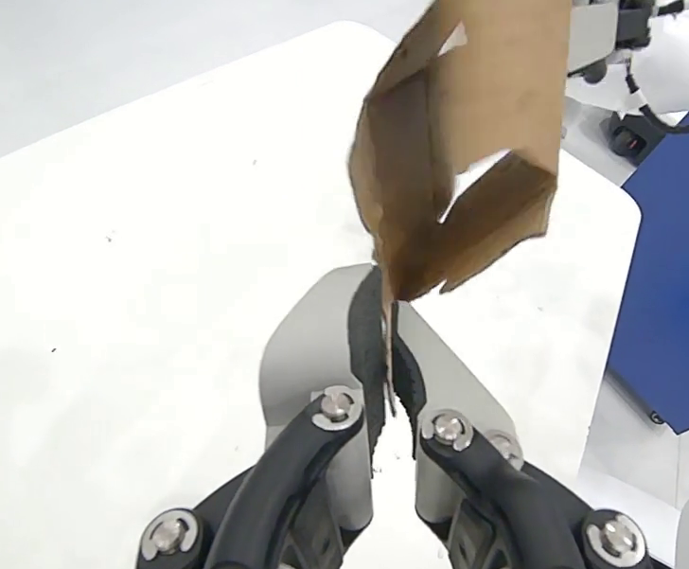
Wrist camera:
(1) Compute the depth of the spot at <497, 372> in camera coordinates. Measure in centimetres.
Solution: 42.8
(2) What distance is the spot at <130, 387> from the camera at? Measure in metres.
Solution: 0.341
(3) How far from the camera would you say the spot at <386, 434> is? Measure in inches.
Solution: 14.3
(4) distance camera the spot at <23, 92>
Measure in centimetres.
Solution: 150.9
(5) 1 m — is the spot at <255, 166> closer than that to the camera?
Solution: yes
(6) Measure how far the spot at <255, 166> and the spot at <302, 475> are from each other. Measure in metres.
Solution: 0.477
